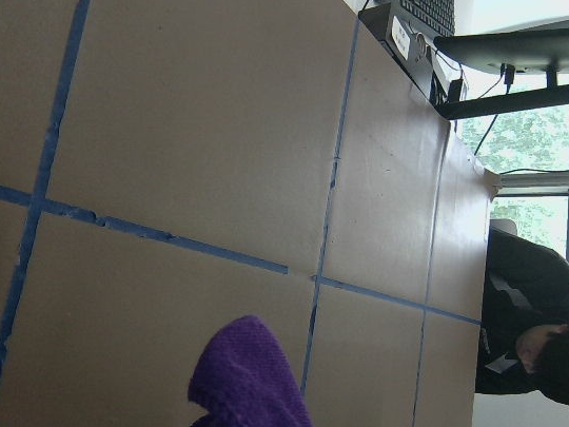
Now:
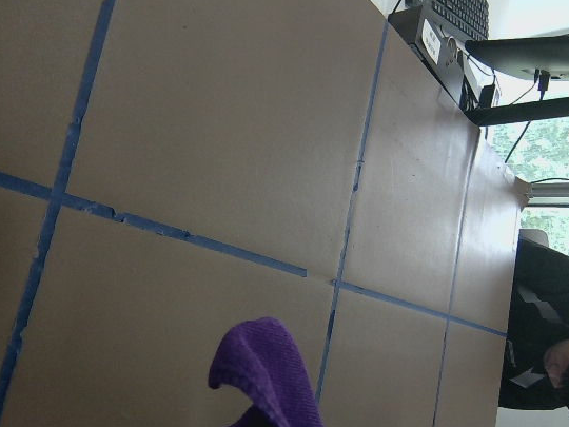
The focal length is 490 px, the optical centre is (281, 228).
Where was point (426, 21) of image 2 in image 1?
[395, 18]
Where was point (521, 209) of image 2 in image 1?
[490, 200]
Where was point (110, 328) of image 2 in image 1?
[95, 333]
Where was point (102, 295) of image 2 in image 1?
[86, 300]
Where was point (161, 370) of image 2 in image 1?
[148, 373]
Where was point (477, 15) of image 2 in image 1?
[444, 11]
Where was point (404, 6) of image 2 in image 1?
[373, 3]
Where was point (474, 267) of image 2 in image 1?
[448, 258]
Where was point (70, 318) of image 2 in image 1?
[54, 325]
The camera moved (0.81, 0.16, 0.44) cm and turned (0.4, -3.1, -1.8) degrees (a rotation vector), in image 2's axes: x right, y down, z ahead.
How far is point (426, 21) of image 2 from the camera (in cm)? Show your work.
Same point in image 1: (395, 18)
Lens distortion: small
Corrected for the turn = (395, 18) rotated by (-0.4, 3.1, 1.8) degrees = (430, 23)
Disparity in x = 430 - 426 = 4 px, too small to triangulate
Estimated depth ≈ 92.7 cm
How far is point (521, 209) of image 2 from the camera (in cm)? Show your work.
Same point in image 1: (490, 200)
Lens distortion: small
Corrected for the turn = (490, 200) rotated by (-0.4, 3.1, 1.8) degrees = (523, 210)
Disparity in x = 523 - 521 = 2 px, too small to triangulate
Estimated depth ≈ 131.8 cm
